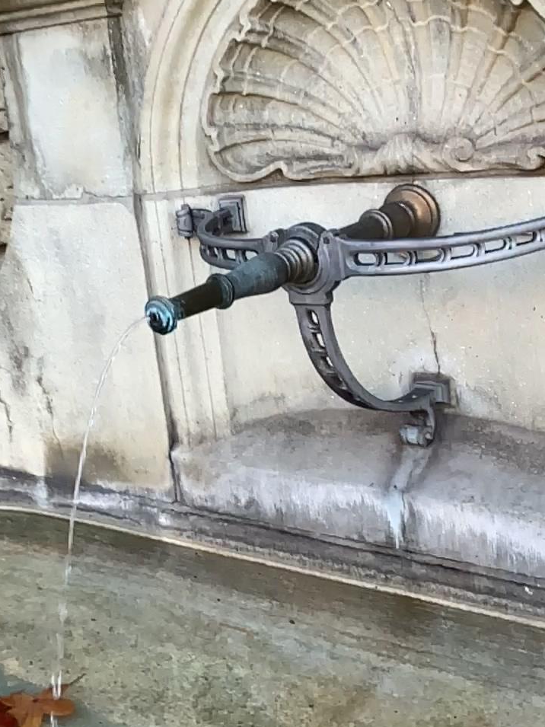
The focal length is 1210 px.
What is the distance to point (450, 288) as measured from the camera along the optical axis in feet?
6.05

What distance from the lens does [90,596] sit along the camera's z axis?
225 cm

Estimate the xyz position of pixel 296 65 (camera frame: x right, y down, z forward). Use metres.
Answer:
(0.04, -0.46, 1.85)

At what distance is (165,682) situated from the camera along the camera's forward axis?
222 centimetres

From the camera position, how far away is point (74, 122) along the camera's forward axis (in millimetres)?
2036

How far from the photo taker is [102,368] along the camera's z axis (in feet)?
7.09

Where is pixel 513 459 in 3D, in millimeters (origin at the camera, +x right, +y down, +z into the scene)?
(345, 137, 1775)

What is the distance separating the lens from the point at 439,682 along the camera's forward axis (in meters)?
1.84

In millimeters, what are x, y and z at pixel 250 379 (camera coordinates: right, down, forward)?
(-36, 26, 2029)

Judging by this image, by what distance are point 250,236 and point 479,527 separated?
531 mm

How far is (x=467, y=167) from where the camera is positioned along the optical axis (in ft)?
5.74

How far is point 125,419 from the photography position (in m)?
2.16

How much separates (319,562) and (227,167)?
25.6 inches

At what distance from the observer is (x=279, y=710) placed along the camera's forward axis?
2.05m
